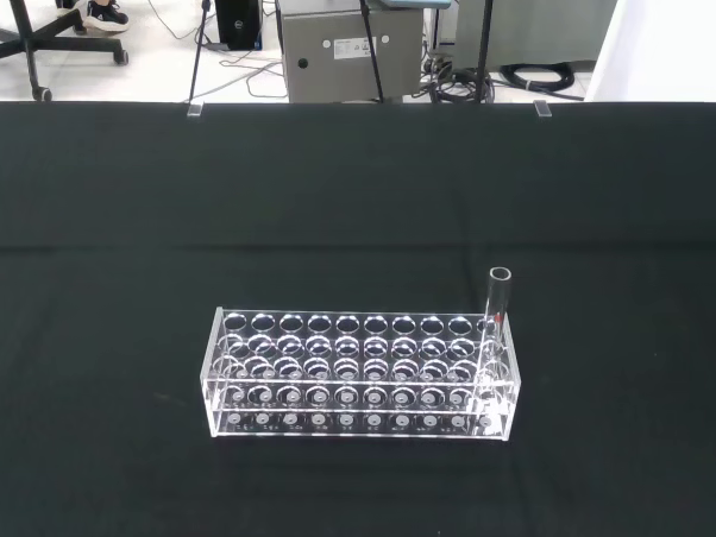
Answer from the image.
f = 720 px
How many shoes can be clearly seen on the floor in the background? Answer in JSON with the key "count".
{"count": 1}
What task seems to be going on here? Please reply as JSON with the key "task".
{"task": "placing a test tube in a rack or taking it out"}
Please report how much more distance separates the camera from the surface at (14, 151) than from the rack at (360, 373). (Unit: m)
~0.359m
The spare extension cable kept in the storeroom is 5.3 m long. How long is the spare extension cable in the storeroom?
5.3 m long
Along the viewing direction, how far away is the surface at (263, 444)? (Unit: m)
~0.601m
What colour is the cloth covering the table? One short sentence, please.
The cloth is black.
